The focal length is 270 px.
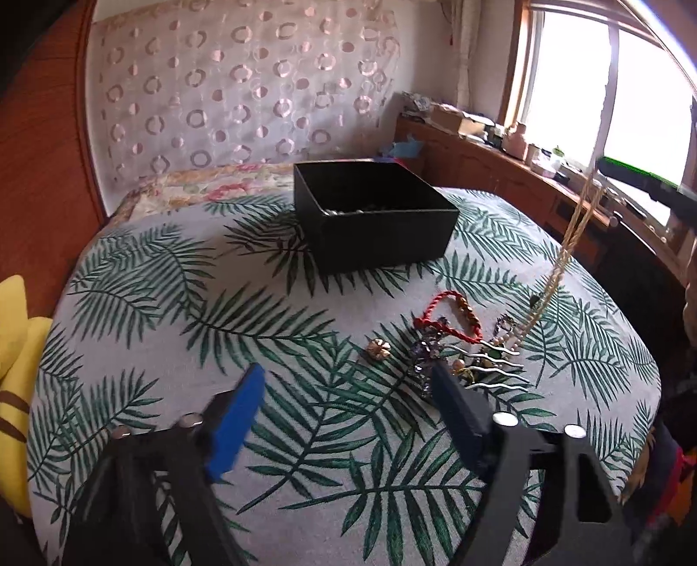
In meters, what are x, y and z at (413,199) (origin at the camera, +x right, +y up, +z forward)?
(0.071, 0.105, 0.273)

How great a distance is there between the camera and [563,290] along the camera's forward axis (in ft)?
0.811

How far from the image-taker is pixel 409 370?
16.3 cm

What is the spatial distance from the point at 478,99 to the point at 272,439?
2350 mm

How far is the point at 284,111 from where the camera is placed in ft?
5.147

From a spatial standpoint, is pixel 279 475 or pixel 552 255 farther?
pixel 552 255

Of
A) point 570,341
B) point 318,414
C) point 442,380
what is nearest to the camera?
point 442,380

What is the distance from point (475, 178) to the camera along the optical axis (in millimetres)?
1380

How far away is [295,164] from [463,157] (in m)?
1.579

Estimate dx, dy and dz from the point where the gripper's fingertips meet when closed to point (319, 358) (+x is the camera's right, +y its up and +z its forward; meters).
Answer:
(-0.017, -0.004, 0.033)

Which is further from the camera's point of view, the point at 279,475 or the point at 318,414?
the point at 318,414

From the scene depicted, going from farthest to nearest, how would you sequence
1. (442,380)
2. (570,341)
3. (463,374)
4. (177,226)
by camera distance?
(177,226), (570,341), (463,374), (442,380)

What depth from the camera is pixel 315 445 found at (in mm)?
124

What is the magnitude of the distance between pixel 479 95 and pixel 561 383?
224.4 cm

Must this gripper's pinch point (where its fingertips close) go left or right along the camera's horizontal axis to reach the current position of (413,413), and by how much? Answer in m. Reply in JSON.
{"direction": "right", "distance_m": 0.038}

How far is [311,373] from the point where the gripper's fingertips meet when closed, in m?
0.035

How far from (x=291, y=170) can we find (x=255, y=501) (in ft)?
4.363

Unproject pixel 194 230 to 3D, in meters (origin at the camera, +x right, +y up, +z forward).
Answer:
(-0.167, 0.071, 0.252)

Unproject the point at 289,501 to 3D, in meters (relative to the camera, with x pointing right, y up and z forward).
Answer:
(-0.029, -0.100, 0.100)

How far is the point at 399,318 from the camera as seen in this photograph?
19.3cm

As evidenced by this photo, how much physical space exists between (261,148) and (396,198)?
6.081ft

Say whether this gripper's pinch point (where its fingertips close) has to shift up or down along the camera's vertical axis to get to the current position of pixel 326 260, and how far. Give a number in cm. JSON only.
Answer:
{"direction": "up", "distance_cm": 6.3}

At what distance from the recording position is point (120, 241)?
23.2 centimetres

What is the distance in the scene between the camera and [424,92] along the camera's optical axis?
68.30 inches

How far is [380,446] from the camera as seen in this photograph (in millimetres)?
127

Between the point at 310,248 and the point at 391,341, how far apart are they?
116 mm

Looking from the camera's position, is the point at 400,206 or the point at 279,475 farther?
the point at 400,206
